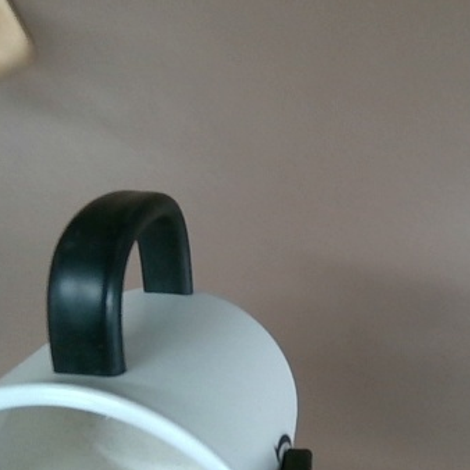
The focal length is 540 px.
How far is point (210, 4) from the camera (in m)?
0.41
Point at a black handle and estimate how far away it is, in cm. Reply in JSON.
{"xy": [92, 253], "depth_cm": 11.3}
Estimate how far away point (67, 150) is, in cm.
41.2
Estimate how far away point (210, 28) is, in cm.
40.9
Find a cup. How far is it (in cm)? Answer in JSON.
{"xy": [170, 417], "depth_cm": 11.3}
